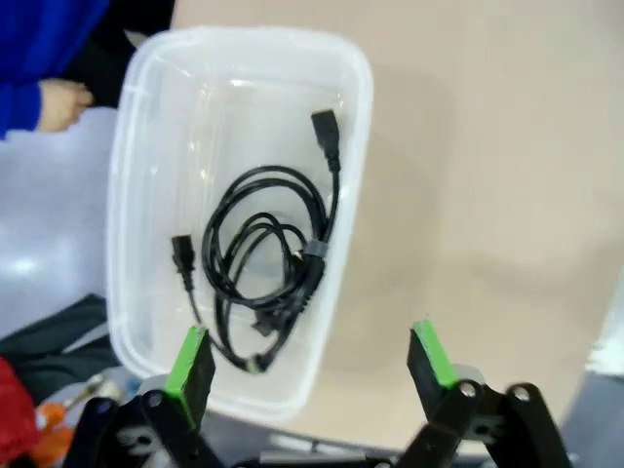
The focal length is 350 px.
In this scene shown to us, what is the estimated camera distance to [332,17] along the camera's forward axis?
325mm

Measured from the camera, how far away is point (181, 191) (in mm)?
374

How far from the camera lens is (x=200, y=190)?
0.380m

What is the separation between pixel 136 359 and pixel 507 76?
1.614ft

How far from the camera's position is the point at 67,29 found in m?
0.408

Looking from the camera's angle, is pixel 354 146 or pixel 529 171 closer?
pixel 354 146

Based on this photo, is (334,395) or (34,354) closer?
(334,395)

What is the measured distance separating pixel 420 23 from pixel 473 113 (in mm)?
111

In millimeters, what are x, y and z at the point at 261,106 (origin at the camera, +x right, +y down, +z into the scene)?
(-51, -141, 353)

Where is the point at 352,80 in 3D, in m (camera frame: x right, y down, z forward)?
(0.030, -0.116, 0.238)

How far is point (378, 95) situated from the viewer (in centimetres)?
33.8

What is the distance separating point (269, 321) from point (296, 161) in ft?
0.537

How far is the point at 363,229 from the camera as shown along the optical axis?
370mm

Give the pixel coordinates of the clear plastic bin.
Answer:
(238, 37)

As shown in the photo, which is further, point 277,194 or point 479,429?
point 277,194

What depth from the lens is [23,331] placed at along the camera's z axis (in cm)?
97.7

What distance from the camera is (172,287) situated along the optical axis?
394 millimetres

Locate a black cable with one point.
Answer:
(262, 256)

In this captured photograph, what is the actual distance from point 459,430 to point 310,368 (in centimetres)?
22.2
